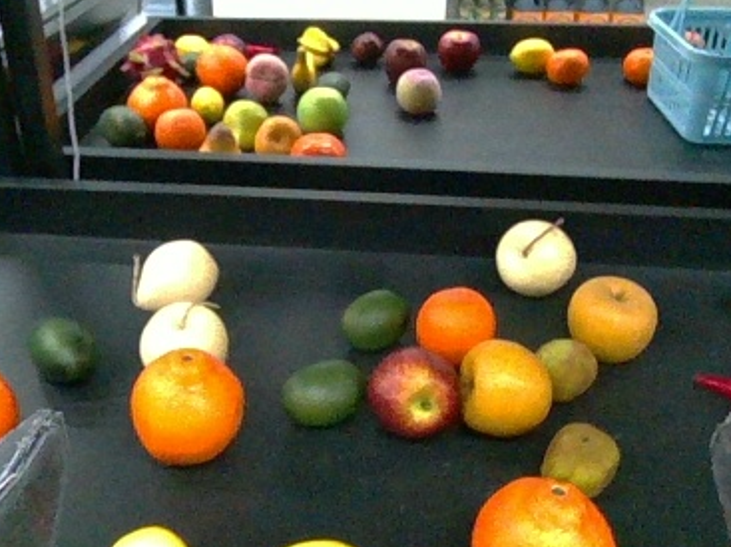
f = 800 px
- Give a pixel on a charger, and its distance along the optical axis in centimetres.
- No charger visible
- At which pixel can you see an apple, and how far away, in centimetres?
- (x=413, y=392), 70.7 centimeters
